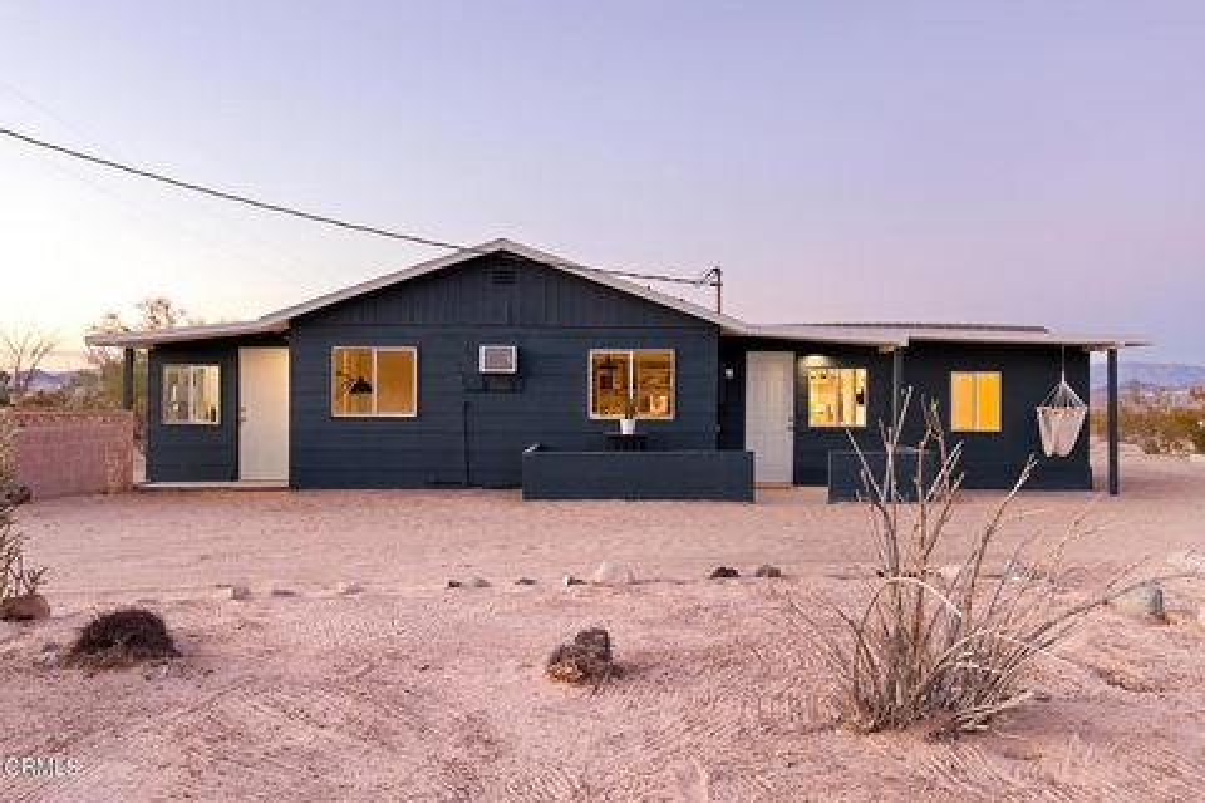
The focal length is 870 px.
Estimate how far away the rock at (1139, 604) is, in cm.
503.1
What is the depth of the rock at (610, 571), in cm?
579.7
